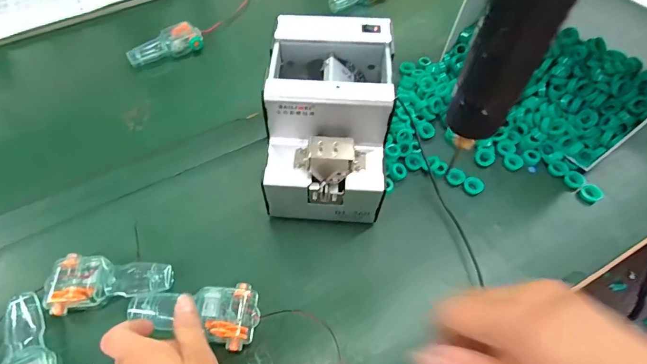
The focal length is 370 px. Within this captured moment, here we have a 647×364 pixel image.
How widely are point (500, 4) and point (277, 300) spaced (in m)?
0.37

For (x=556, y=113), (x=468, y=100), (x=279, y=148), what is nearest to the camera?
(x=468, y=100)

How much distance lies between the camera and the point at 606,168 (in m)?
0.56

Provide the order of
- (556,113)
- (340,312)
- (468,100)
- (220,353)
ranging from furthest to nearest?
1. (556,113)
2. (340,312)
3. (220,353)
4. (468,100)

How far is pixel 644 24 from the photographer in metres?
0.47

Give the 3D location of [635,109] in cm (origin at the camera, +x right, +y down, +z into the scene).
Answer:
(36.3, -8.5, 45.7)

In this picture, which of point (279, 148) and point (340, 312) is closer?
point (279, 148)

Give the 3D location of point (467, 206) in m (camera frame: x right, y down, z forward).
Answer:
(0.169, 0.029, 0.449)

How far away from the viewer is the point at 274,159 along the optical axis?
0.39 meters

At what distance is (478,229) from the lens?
43.4cm

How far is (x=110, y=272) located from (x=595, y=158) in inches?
22.63

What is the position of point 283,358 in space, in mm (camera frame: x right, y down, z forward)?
(-40, 171, 355)

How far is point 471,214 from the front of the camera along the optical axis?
1.444 feet

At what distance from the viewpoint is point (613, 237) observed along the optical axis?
446 millimetres

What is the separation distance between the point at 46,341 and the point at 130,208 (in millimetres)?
157

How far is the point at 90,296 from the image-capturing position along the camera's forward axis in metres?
0.36

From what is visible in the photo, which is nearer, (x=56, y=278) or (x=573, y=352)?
(x=573, y=352)

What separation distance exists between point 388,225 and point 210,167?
0.24 metres

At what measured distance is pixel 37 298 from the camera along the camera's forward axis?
0.36 metres

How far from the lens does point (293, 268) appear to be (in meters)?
0.45

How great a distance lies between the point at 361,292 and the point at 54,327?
1.074 feet

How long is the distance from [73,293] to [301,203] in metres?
0.25
